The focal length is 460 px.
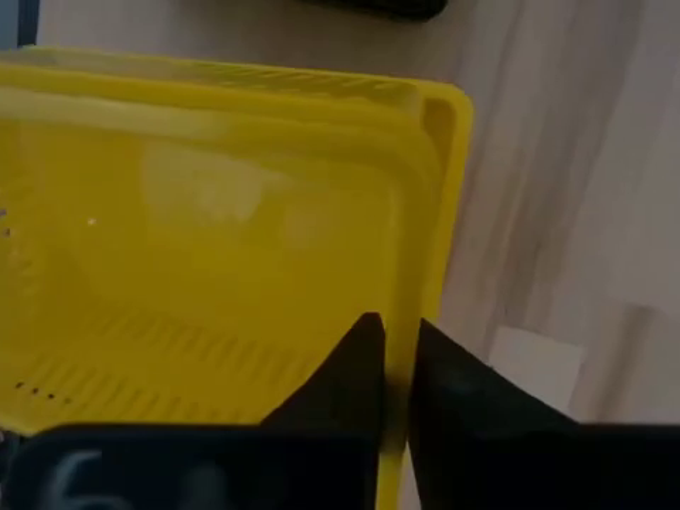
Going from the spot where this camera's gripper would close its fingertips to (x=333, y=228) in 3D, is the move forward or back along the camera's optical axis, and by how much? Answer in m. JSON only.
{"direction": "forward", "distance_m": 0.052}

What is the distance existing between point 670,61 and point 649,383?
0.138 metres

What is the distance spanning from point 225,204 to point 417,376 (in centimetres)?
10.7

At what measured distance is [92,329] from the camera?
0.179 meters

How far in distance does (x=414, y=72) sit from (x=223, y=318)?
0.447 feet

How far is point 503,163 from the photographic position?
20.4 cm

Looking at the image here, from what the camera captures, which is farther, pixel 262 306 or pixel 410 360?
pixel 262 306

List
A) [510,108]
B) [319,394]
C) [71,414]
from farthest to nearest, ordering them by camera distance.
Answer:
[510,108] → [71,414] → [319,394]

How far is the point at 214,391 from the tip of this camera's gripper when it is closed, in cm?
8.3

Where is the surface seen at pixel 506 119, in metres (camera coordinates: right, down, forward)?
(0.074, -0.060, 0.201)

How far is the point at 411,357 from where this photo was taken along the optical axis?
8.5cm

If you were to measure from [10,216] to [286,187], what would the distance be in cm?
9.9

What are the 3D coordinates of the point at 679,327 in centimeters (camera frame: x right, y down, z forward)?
(14.9, 3.2, 19.4)

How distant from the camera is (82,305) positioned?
0.187 m

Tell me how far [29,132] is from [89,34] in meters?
0.107

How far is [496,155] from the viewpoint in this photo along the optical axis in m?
0.204

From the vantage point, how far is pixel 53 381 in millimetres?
160

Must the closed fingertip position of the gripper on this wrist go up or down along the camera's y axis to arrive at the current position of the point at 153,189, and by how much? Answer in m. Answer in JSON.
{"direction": "up", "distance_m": 0.044}

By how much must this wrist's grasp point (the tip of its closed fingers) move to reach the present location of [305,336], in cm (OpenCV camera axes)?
(-2.7, 1.1, 6.7)

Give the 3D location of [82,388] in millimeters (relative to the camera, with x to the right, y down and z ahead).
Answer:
(-88, 46, 158)

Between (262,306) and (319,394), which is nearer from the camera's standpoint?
(319,394)

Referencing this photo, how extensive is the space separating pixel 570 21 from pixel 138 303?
214 mm

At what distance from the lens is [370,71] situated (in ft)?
0.698

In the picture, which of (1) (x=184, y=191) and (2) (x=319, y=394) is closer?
(2) (x=319, y=394)

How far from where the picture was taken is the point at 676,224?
0.189 m

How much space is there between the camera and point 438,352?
0.082 m

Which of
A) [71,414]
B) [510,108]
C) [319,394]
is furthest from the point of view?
[510,108]
